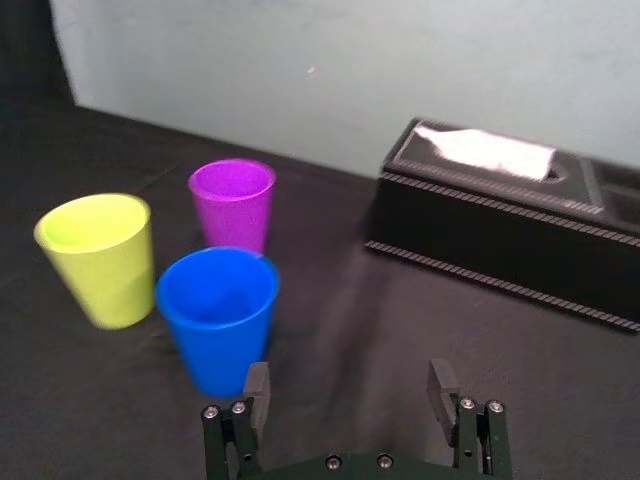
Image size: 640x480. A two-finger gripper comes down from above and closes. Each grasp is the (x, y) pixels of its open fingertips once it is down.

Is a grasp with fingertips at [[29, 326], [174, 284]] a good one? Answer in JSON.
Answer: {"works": false, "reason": "slips"}

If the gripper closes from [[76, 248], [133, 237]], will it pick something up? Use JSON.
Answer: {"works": false, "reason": "too_narrow"}

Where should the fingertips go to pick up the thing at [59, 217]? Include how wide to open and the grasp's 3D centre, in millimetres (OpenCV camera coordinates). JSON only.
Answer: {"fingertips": [[34, 276], [168, 239]], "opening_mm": 85, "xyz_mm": [-150, 7, 270]}

